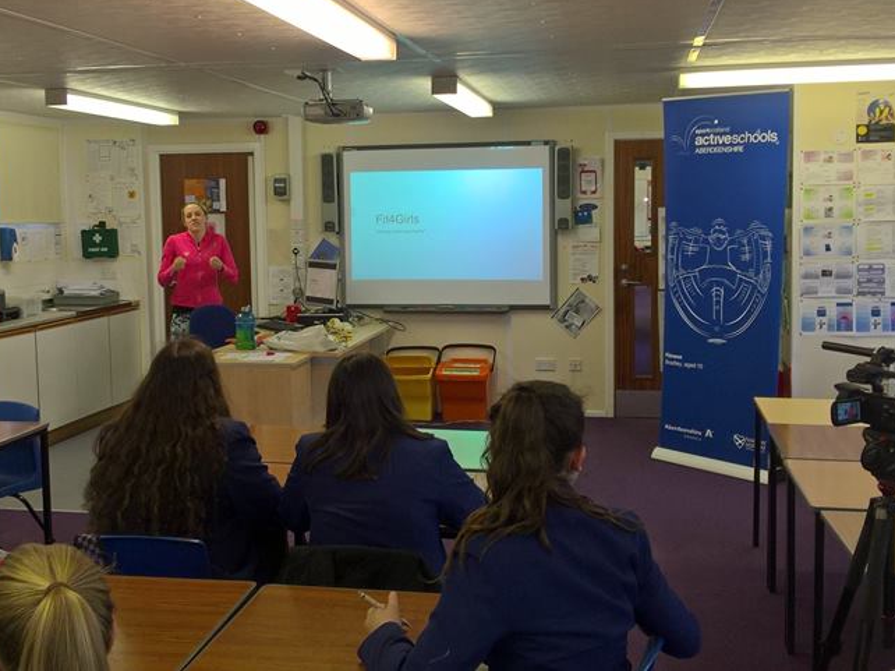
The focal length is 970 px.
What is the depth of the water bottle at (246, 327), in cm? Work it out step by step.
Edge pixels: (246, 306), (246, 350)
True size ≈ 28.3 cm
Size in the image = 350 − 306 = 44 px
Distance = focal length × true size ÷ size in the image = 970 × 28.3 ÷ 44 = 623.9 cm
